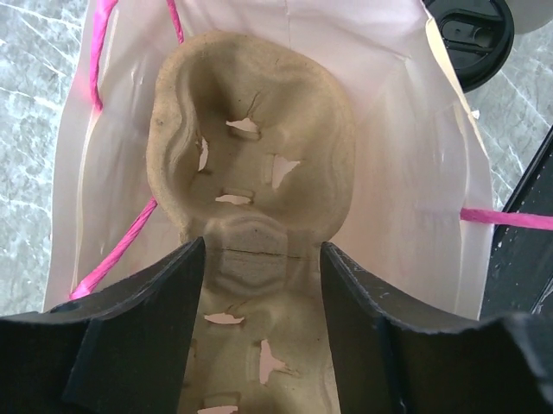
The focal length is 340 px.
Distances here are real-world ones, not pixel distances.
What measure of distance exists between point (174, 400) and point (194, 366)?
0.047 metres

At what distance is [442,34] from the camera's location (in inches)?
10.25

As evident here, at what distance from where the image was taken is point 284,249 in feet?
0.470

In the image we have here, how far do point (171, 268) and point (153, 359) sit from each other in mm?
28

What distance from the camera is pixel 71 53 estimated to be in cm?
40.3

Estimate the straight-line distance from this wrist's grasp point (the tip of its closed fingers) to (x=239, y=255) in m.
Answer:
0.010

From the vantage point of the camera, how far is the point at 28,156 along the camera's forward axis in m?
0.409

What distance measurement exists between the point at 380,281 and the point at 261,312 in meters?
0.077

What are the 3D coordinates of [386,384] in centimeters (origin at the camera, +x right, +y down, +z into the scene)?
(2.1, 3.2, 6.2)

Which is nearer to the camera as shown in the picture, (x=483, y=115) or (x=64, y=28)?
(x=483, y=115)

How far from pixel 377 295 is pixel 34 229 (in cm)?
45.5

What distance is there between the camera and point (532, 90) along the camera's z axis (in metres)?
0.347

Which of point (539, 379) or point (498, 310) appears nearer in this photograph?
point (539, 379)

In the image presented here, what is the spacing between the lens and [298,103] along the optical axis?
0.161 meters

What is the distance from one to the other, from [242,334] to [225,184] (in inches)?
2.93

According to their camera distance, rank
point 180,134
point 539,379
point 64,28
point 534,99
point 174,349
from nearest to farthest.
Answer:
1. point 539,379
2. point 174,349
3. point 180,134
4. point 534,99
5. point 64,28

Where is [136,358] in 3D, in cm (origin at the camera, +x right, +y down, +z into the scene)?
(-3.2, 3.5, 7.9)

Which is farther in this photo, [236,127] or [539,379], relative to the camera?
[236,127]

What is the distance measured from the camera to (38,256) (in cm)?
40.8

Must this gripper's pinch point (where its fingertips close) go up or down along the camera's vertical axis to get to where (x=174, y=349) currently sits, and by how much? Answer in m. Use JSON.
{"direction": "down", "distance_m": 0.027}

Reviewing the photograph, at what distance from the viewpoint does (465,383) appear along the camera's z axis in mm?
42

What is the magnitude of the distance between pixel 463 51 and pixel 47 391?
12.45 inches

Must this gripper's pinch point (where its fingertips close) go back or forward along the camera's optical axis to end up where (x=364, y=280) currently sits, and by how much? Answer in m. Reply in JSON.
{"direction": "back", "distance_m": 0.051}

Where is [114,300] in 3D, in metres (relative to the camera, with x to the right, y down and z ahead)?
(-0.039, 0.022, 0.082)

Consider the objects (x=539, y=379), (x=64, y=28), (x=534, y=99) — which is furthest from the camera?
(x=64, y=28)

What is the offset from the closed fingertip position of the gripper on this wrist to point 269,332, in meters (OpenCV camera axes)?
(0.003, 0.042, 0.014)

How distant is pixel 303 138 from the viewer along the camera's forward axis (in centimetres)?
16.5
